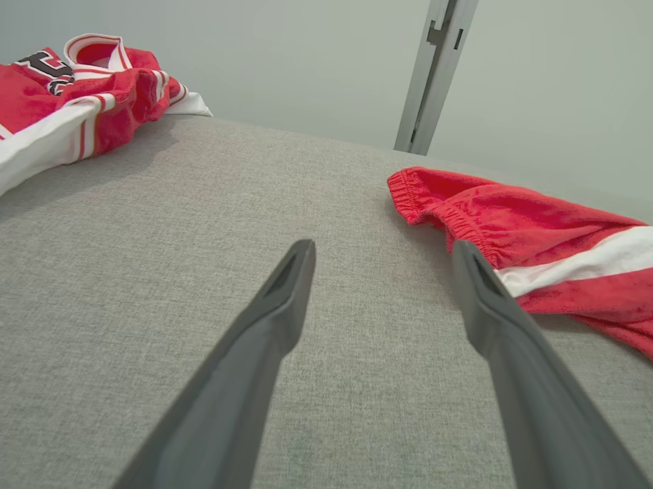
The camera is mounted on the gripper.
**Between the spot at [497, 105] and the spot at [108, 476], which is at greater depth? Tell me briefly.**
The spot at [497, 105], I'd say.

**I want the one farther from the camera, the spot at [435, 476] or the spot at [18, 207]. Tell me briefly.**
That's the spot at [18, 207].

**please estimate depth for the spot at [270, 30]
Tell me briefly.**
It's about 60.1 centimeters away.

**Who is nearer to the camera, the spot at [555, 128] or the spot at [230, 125]? Tell me briefly.**
The spot at [230, 125], it seems.

**For the log: distance between the spot at [18, 207] and the spot at [555, 128]? Tell me briefly.**
Approximately 85.1 centimeters.

**What's the distance between the spot at [270, 30] and the spot at [230, 125]? Tell me briefly.**
29.6 centimeters

